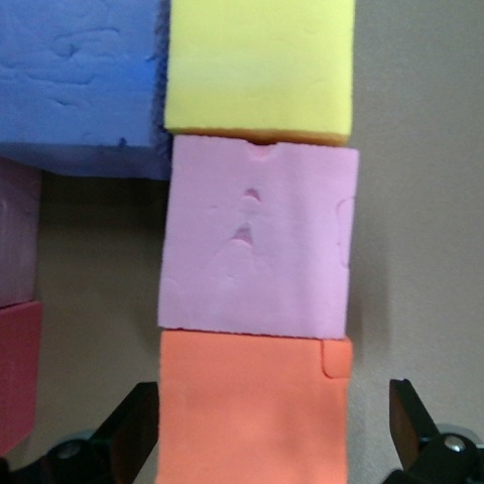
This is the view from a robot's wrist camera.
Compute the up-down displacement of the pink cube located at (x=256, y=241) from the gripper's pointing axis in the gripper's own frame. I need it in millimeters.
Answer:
Up: 65 mm
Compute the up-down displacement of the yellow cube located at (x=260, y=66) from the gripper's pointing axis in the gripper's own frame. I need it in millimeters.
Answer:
Up: 120 mm
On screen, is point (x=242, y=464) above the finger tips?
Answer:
No
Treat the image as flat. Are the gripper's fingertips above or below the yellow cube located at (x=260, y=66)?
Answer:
Below
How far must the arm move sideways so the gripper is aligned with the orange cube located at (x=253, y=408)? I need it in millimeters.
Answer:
Left: 4 mm
